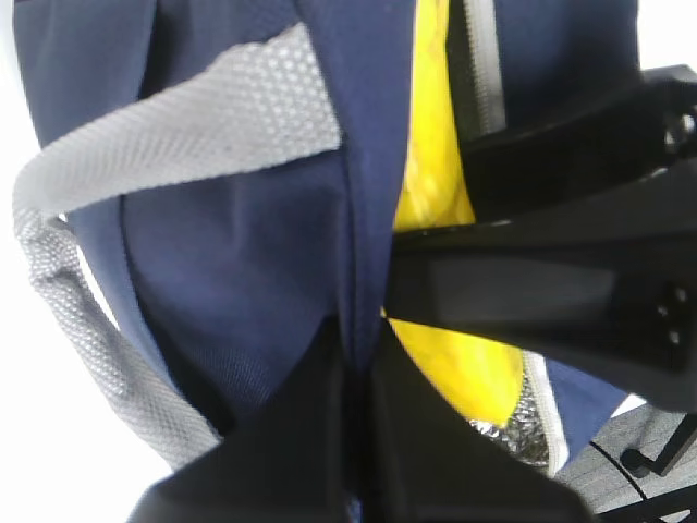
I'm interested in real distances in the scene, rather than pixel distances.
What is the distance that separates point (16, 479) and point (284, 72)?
371mm

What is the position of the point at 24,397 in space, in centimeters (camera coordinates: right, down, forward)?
(-20.1, 9.5, 33.5)

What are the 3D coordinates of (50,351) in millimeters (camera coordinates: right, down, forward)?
(-184, 66, 334)

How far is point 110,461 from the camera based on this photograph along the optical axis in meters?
0.35

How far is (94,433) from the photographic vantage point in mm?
349

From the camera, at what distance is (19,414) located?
13.23 inches

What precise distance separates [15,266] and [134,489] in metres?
0.17

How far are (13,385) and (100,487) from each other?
0.289 ft

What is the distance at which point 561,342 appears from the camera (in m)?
0.12

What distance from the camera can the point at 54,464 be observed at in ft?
1.14

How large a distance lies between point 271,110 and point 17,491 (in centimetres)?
37.1

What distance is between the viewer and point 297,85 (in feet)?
0.28

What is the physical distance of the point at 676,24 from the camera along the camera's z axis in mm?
386

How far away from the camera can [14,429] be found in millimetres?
337

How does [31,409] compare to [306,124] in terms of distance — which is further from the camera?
[31,409]

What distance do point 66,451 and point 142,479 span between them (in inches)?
2.02

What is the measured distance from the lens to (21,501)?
34.5 cm

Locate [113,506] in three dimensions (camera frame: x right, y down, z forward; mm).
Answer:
(-156, 175, 360)
